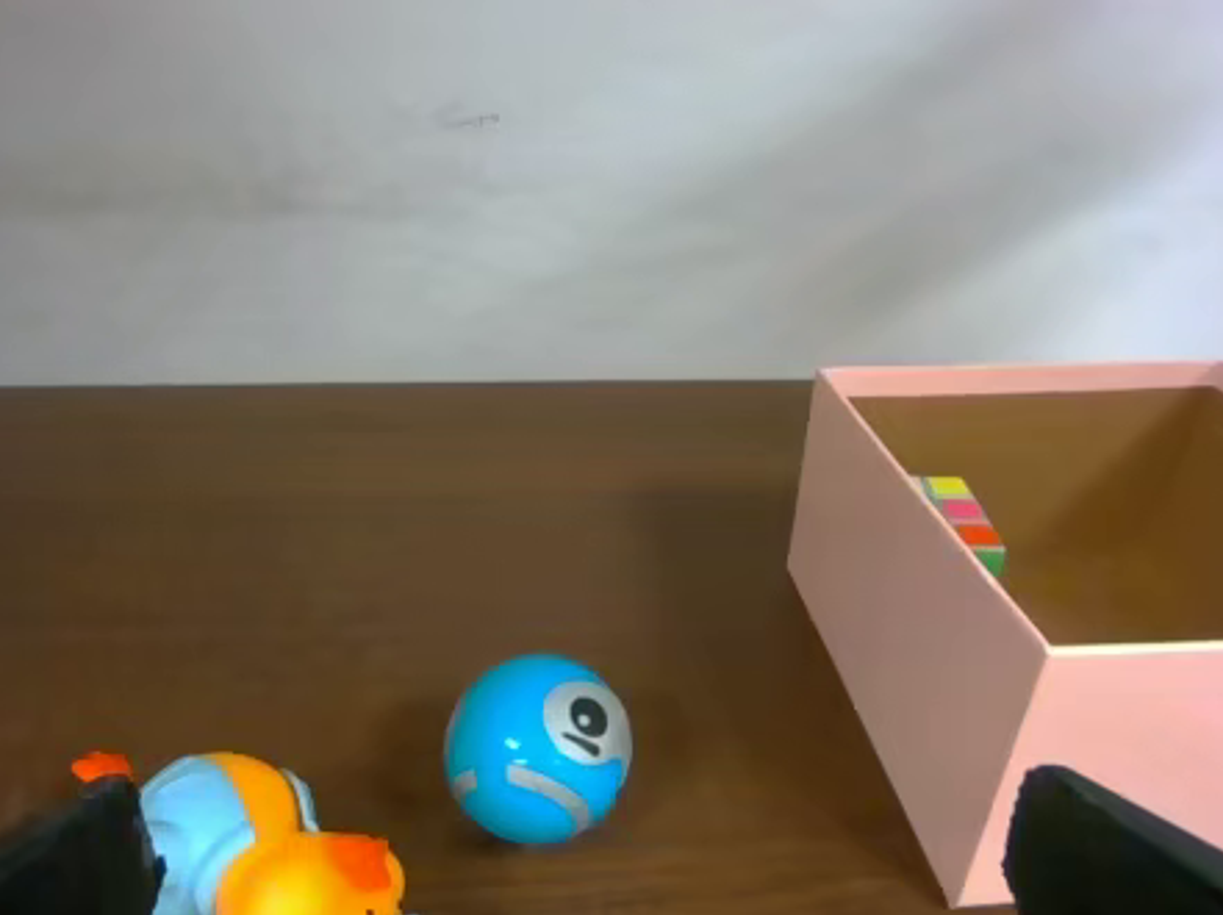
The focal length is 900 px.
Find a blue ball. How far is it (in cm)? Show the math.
Pixel: (542, 730)
Endpoints: (494, 834), (578, 665)
Apparent span = √((578 − 494)² + (834 − 665)²) = 189 px
Actual span ≈ 5.5 cm
Depth = focal length × actual span ÷ apparent span = 900 × 5.5 ÷ 189 = 26.2 cm
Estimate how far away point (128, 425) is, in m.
0.555
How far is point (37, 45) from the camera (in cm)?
50.2
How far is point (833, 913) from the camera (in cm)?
27.0
